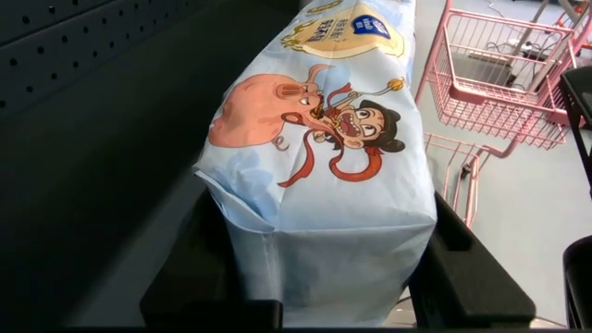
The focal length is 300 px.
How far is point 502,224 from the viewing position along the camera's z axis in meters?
1.402

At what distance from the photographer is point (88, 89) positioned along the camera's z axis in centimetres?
29.1

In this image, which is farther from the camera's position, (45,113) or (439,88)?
(439,88)

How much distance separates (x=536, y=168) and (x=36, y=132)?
7.031 ft

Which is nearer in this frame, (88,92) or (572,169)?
(88,92)

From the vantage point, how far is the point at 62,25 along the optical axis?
270 millimetres

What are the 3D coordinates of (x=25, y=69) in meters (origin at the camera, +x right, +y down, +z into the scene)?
(-0.224, -0.083, 0.250)

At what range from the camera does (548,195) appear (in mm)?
1556

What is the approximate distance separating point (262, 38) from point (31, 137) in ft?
0.957

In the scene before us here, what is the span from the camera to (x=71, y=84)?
0.286m

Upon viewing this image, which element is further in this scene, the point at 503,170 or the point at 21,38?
the point at 503,170

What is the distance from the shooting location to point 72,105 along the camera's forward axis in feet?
0.900

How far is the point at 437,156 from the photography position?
1.616 metres

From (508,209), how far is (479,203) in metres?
0.150

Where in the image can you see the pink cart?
[500,64]

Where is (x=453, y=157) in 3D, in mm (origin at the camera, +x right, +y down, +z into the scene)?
(841, -67, 1612)

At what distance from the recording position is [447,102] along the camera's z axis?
0.847 m

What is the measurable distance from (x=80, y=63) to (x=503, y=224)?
1656 millimetres
